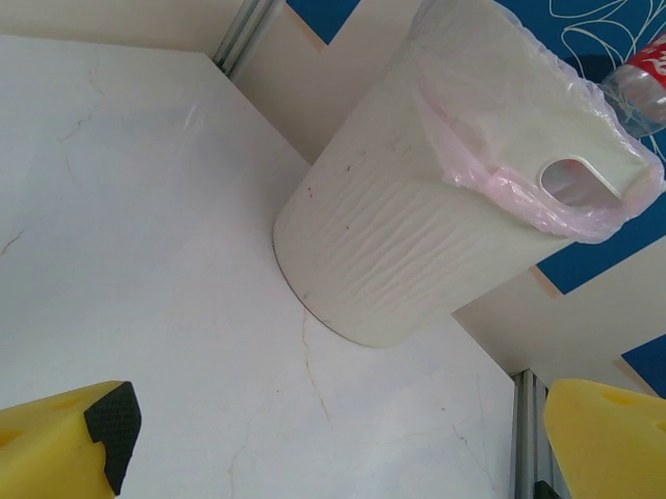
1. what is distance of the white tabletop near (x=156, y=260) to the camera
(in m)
It's about 0.346m away.
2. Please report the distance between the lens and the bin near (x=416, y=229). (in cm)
About 33.9cm.
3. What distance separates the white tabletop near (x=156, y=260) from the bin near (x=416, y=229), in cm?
approx 22.1cm
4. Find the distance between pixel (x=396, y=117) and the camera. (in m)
The depth is 0.327m.
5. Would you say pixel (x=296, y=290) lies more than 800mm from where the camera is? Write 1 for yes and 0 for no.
0
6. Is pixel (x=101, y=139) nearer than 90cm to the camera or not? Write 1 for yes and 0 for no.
1
